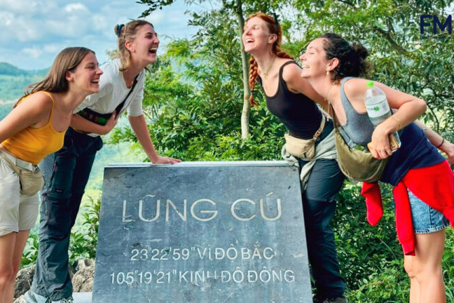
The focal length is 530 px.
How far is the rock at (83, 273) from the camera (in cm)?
452.3
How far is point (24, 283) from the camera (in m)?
4.633
